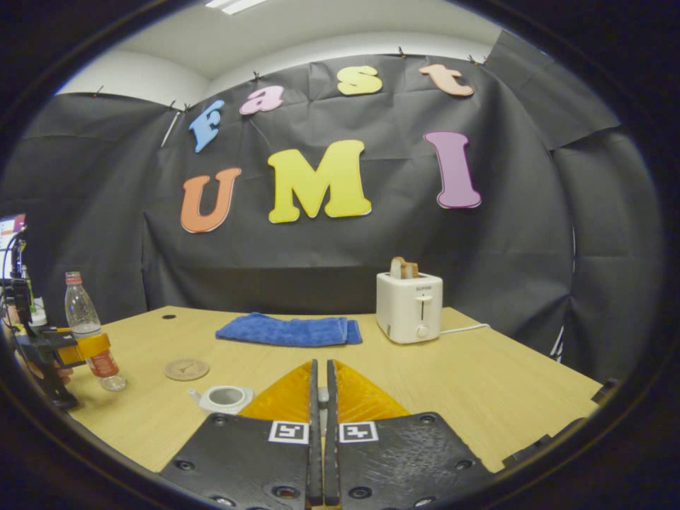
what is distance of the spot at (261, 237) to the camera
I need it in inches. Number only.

30.0

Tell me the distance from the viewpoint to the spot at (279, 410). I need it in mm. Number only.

78

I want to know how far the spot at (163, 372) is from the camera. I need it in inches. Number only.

10.9

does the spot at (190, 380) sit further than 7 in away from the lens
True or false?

True.

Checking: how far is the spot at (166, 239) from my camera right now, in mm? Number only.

830

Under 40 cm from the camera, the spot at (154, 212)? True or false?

False.

